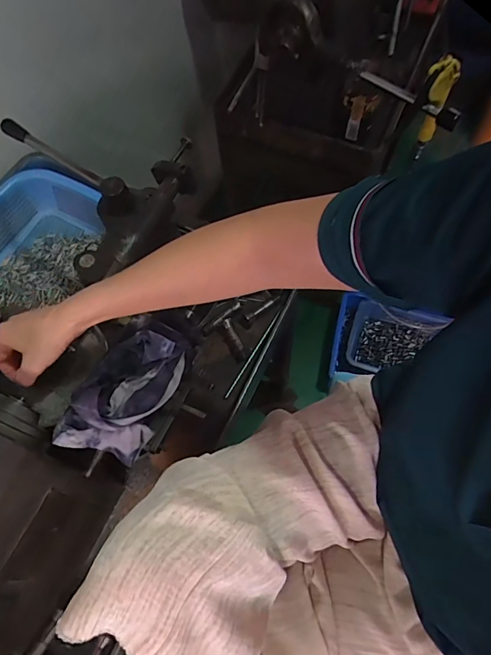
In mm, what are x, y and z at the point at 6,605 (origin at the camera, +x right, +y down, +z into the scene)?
(-260, 302, 469)

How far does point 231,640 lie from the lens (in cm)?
36.7

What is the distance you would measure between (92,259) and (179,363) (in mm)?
162

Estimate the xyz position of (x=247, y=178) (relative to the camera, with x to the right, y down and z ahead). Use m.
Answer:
(0.004, -0.371, 1.074)

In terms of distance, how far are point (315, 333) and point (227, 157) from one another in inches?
20.62

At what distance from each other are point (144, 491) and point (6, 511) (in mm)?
236

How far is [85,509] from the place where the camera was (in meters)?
0.56

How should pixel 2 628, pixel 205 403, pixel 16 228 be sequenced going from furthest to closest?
pixel 16 228
pixel 205 403
pixel 2 628

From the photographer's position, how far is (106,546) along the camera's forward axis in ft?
1.19

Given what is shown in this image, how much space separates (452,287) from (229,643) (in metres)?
0.34

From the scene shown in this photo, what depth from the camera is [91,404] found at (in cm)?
42.5

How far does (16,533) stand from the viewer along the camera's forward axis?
45.7 centimetres

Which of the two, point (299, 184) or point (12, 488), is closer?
point (12, 488)

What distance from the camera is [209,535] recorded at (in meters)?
0.35

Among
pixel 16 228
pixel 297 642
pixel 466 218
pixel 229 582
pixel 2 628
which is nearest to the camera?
pixel 466 218

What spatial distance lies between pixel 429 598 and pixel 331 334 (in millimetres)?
881

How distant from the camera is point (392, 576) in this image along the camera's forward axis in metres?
0.43

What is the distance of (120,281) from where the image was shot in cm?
39.4

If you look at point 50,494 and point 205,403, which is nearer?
point 50,494

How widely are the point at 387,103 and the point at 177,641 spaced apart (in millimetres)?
850

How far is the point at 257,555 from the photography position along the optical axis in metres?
0.36

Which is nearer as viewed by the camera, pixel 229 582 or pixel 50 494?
pixel 229 582

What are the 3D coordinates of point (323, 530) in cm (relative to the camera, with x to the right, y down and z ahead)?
(7.9, 20.5, 43.7)
